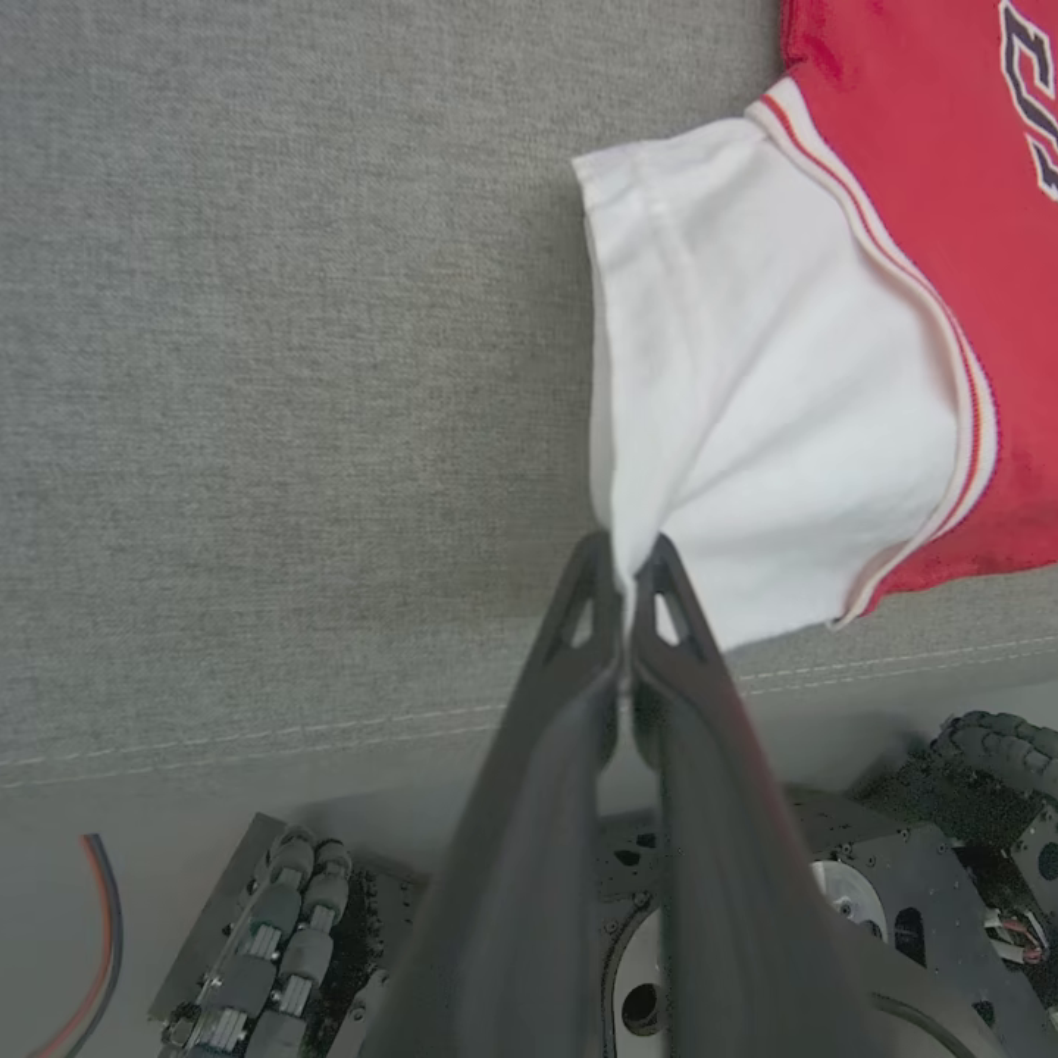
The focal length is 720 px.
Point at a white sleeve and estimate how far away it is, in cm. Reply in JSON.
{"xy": [773, 428], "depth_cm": 14.6}
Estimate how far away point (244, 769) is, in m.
0.168
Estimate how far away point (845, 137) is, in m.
0.186
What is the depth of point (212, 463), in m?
0.158
